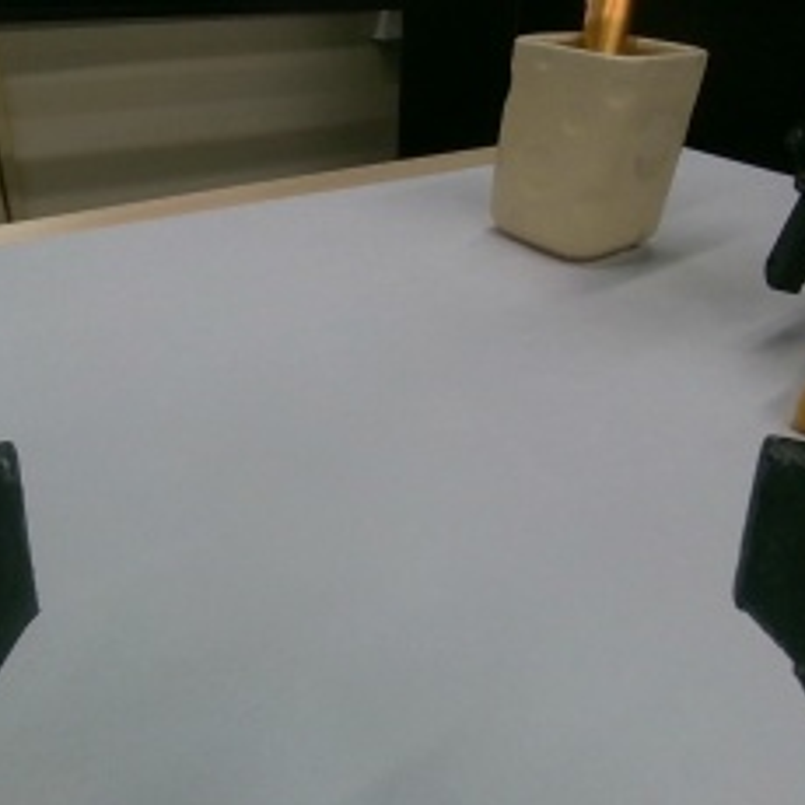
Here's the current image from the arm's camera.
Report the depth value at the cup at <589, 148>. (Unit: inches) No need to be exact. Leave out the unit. 16
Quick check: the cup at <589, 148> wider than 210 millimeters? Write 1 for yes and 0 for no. 0
